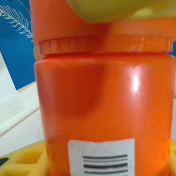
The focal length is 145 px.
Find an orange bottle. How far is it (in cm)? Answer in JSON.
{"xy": [107, 110], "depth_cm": 4.7}
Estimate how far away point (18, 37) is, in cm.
60.7
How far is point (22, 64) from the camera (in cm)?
63.1
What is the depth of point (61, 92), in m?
0.048
